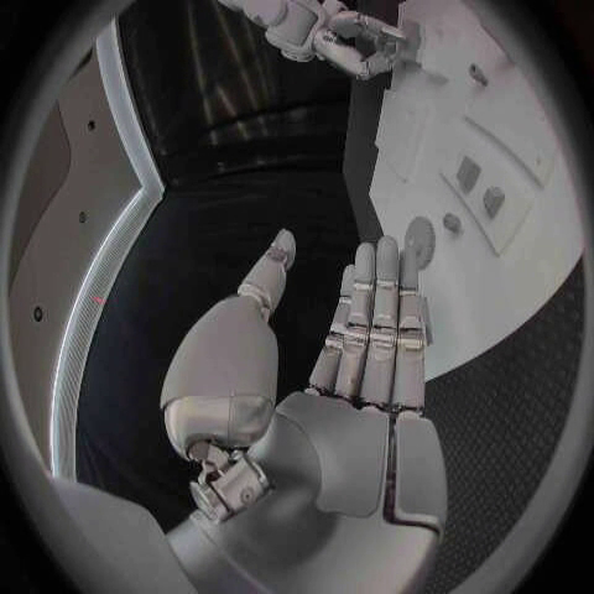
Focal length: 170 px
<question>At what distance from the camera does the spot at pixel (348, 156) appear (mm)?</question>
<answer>Roughly 572mm from the viewpoint.</answer>
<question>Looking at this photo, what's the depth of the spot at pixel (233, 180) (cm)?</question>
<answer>Estimated at 126.1cm.</answer>
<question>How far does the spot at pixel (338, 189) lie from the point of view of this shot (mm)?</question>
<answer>It's 1146mm away.</answer>
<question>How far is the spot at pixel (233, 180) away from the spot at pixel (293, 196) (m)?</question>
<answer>It's about 0.593m.</answer>
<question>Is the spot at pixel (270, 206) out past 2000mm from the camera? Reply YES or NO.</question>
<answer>NO.</answer>
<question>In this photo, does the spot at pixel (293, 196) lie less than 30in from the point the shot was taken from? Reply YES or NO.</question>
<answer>NO.</answer>
